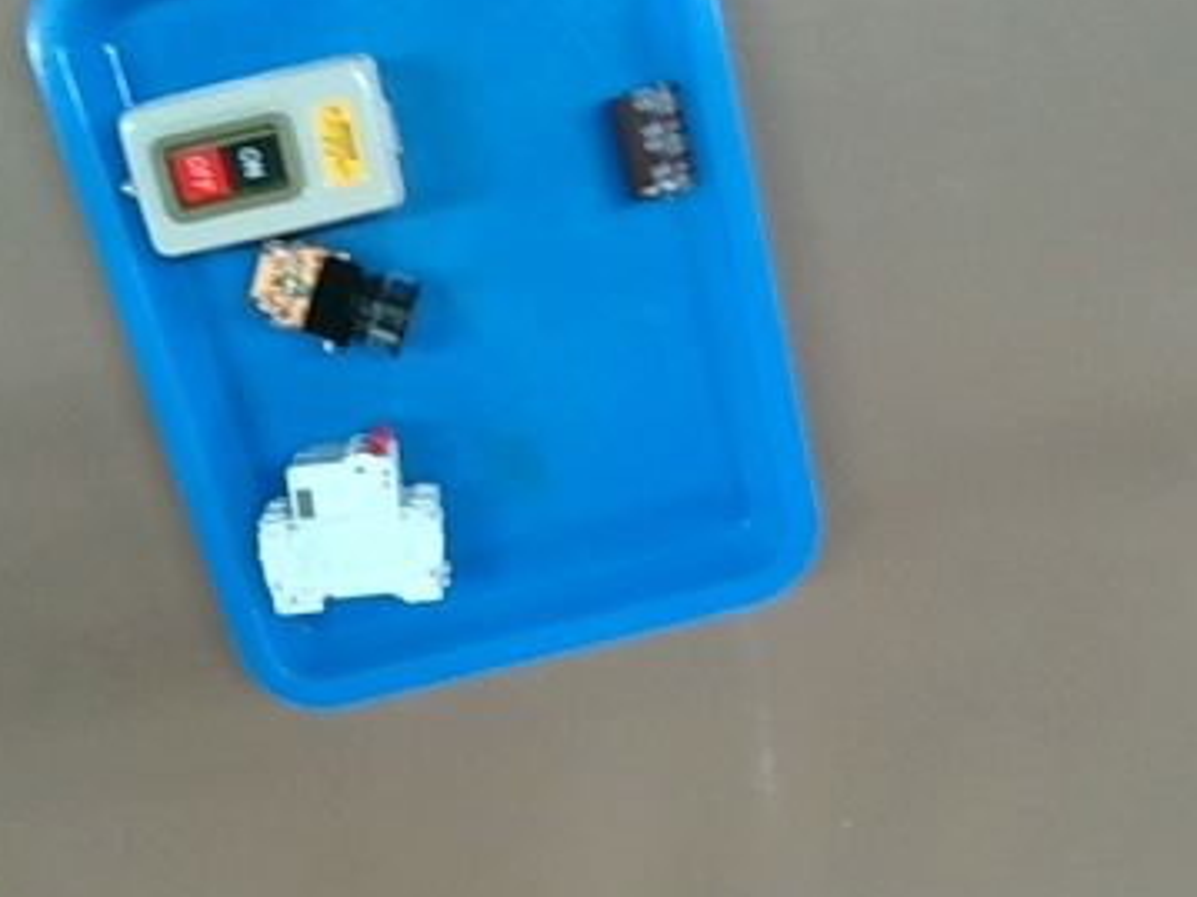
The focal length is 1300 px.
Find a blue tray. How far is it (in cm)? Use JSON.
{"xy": [595, 398], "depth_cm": 57.2}
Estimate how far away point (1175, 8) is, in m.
0.519
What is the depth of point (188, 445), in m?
0.549
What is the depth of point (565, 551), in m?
0.596
